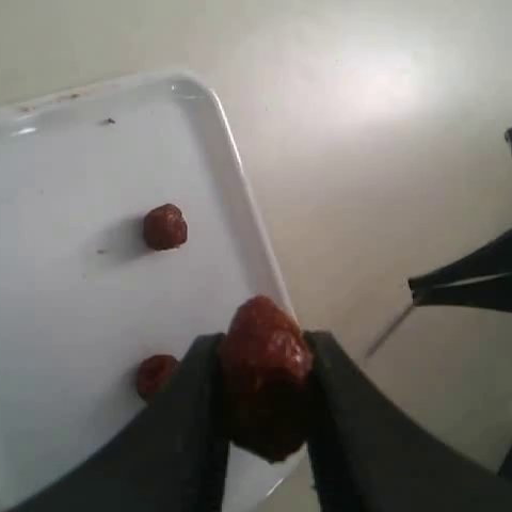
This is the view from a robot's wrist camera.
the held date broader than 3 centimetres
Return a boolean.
false
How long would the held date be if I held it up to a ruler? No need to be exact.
3 centimetres
